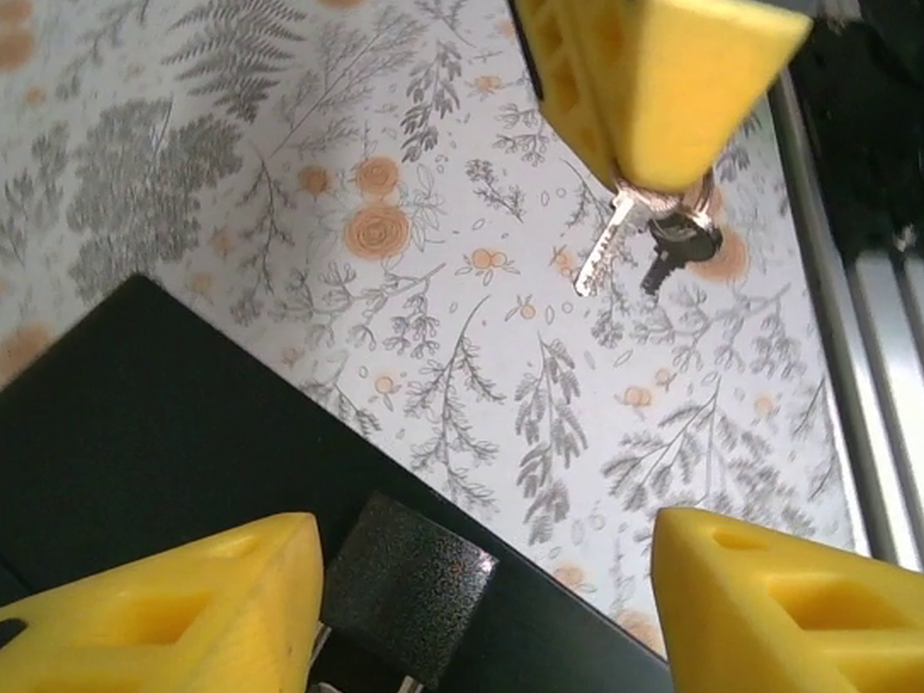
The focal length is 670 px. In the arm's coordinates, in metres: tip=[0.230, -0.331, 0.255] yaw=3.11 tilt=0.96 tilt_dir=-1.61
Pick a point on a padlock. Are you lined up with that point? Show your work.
Padlock: pixel (410, 584)
Where the gripper would land if lowered straight down: (485, 580)
Error right in the image ≈ -0.016 m
Error up in the image ≈ -0.002 m
Image right, in the arm's axes = (cos(yaw), sin(yaw)) = (cos(3.11), sin(3.11)) = (-1.000, 0.032)
Image up, in the arm's axes = (-sin(yaw), cos(yaw)) = (-0.032, -1.000)
Move = error right × image right + error up × image up = -0.016 × (-1.000, 0.032) + (-0.002) × (-0.032, -1.000) = (0.016, 0.001) m
Target = tip + move = (0.230, -0.331) + (0.016, 0.001) = (0.246, -0.330) m
Distance to move = √(0.016² + 0.001²) = 0.016 m
Lined up (within 0.02 m)? 0.016 < 0.02, so yes
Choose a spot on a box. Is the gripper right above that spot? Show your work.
Box: pixel (130, 435)
Where the gripper would land if lowered straight down: (485, 580)
Error right in the image ≈ -0.088 m
Error up in the image ≈ 0.035 m
Image right, in the arm's axes = (cos(yaw), sin(yaw)) = (cos(3.11), sin(3.11)) = (-1.000, 0.032)
Image up, in the arm's axes = (-sin(yaw), cos(yaw)) = (-0.032, -1.000)
Move = error right × image right + error up × image up = -0.088 × (-1.000, 0.032) + 0.035 × (-0.032, -1.000) = (0.087, -0.038) m
Target = tip + move = (0.230, -0.331) + (0.087, -0.038) = (0.317, -0.369) m
Distance to move = √(0.087² + (-0.038)²) = 0.095 m
Lined up (within 0.02 m)? 0.095 ≥ 0.02, so no
